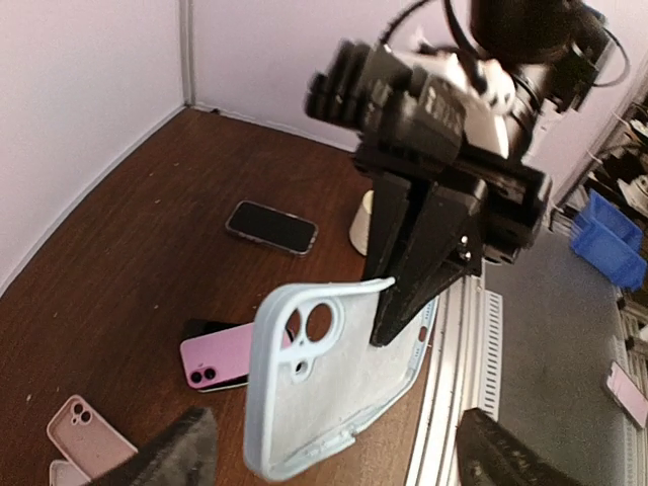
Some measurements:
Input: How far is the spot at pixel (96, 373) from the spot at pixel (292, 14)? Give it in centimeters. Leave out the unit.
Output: 76.4
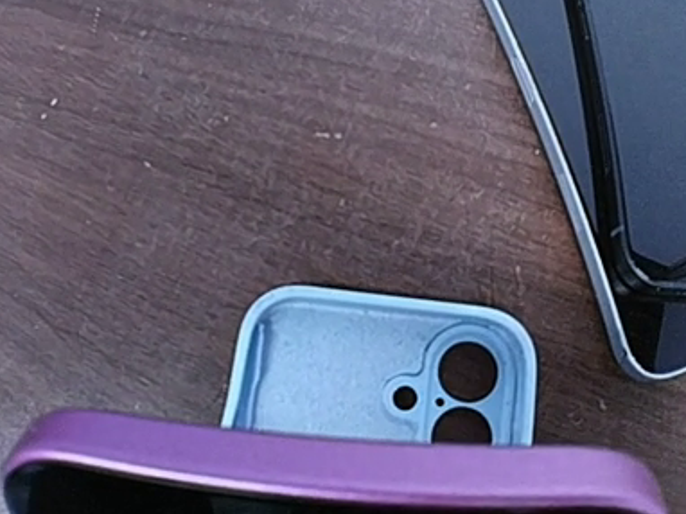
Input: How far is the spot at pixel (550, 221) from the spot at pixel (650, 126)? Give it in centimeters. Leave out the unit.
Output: 4.2
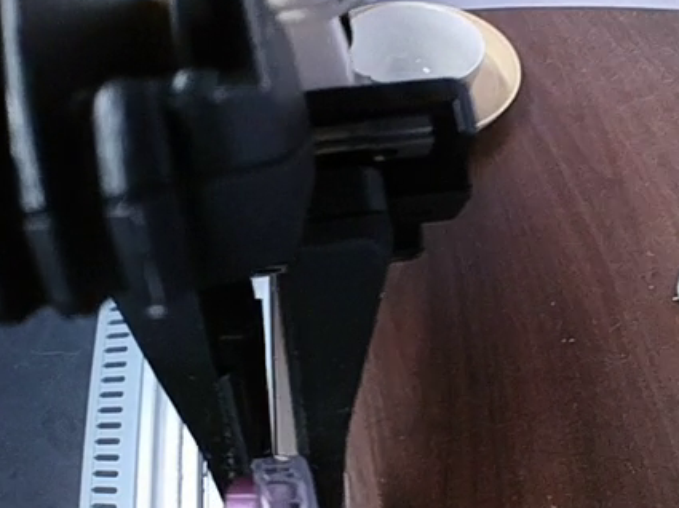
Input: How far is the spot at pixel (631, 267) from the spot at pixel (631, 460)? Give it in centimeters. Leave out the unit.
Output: 14.0
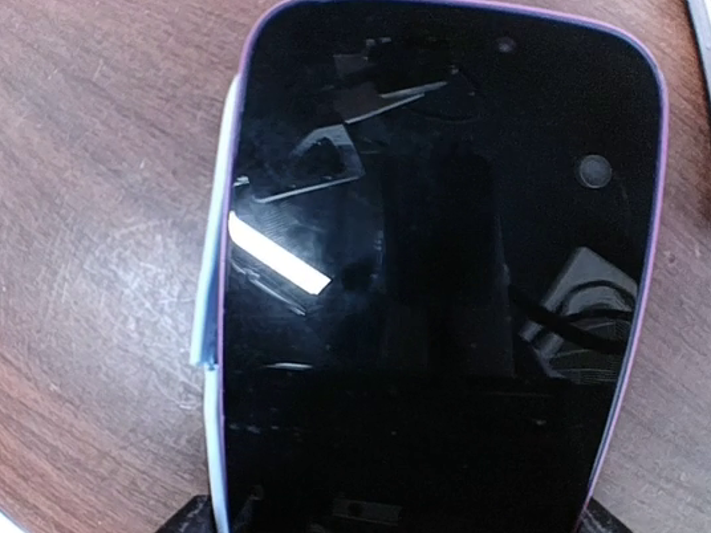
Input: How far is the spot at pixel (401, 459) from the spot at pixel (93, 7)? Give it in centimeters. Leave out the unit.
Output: 12.4
